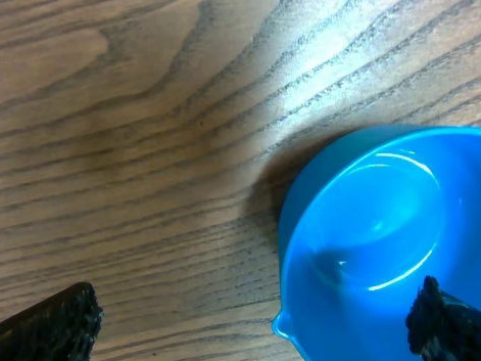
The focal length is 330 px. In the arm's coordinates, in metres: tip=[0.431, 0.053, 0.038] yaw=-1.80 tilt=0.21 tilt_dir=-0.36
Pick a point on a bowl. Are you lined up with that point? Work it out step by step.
Bowl: pixel (445, 202)
Going straight down, the gripper lands at: (256, 237)
Offset right in the image: about 0.079 m
Offset up in the image: about 0.015 m
Image right, in the arm's axes = (cos(yaw), sin(yaw)) = (cos(-1.80), sin(-1.80)) = (-0.227, -0.974)
Image up, in the arm's axes = (-sin(yaw), cos(yaw)) = (0.974, -0.227)
Move = offset right * image right + offset up * image up = 0.079 * (-0.227, -0.974) + 0.015 * (0.974, -0.227) = (-0.003, -0.080) m
Goal = tip + move = (0.431, 0.053) + (-0.003, -0.080) = (0.428, -0.027) m
Distance to move = sqrt((-0.003)^2 + (-0.080)^2) = 0.080 m
Lined up (within 0.02 m)? 0.080 >= 0.02, so no
